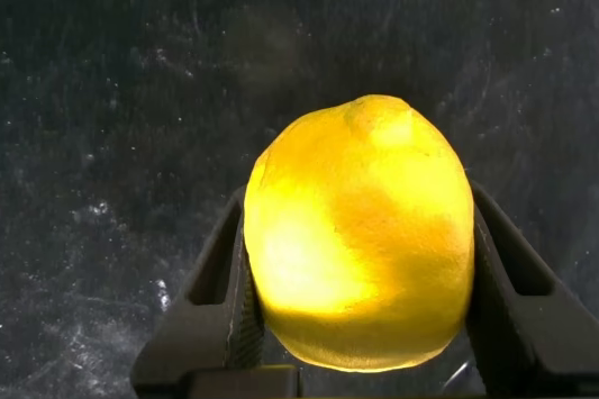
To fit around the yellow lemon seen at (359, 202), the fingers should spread 2.1 in.
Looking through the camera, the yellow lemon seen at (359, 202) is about 2.9 in away.
